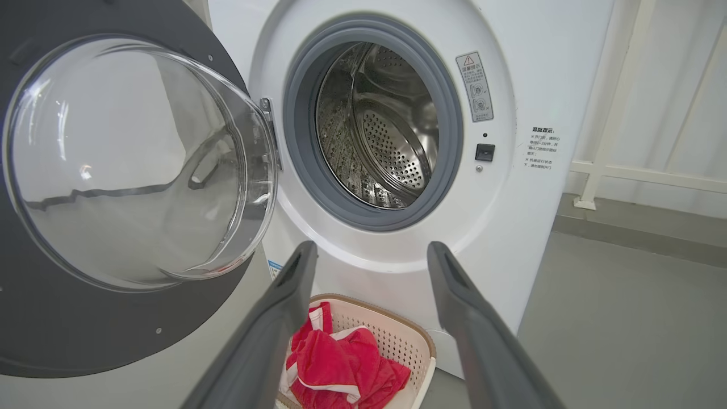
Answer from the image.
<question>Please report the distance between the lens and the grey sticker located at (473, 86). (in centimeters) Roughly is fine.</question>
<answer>I'd estimate 34 centimeters.</answer>
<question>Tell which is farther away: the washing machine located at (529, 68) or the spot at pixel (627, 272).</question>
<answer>The spot at pixel (627, 272) sits farther back.</answer>
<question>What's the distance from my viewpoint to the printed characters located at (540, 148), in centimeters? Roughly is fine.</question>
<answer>I'd say 32 centimeters.</answer>
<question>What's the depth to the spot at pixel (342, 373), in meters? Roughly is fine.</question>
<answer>Somewhere near 0.47 meters.</answer>
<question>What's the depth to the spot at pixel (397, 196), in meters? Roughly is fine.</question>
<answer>It's 0.85 meters away.</answer>
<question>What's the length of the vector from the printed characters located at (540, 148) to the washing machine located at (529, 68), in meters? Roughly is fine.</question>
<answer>Looks like 0.09 meters.</answer>
